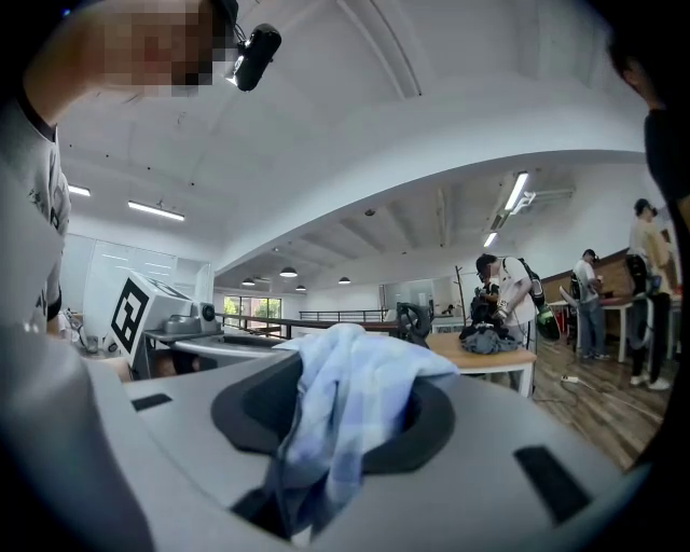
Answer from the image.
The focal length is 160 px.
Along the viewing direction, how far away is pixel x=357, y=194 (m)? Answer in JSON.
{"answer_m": 1.5}
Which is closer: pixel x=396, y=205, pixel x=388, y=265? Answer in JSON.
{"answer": "pixel x=396, y=205"}
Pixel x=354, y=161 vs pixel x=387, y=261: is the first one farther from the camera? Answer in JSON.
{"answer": false}
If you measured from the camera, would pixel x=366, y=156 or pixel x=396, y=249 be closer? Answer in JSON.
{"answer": "pixel x=366, y=156"}
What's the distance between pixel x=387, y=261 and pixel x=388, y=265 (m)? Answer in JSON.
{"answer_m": 0.2}
